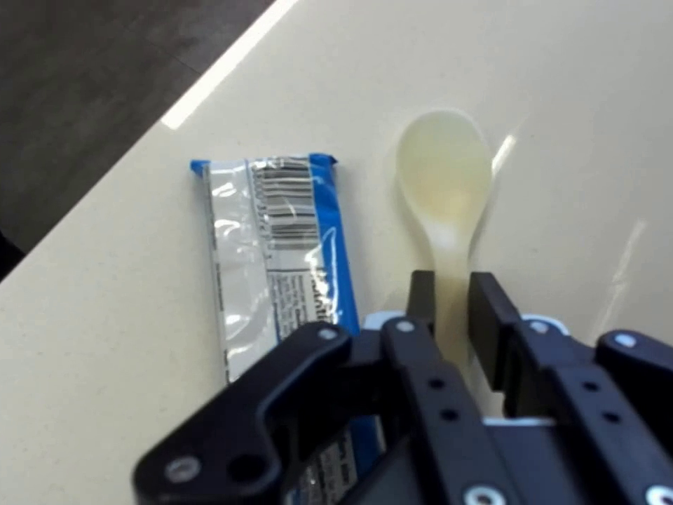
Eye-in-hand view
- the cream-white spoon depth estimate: 193 mm
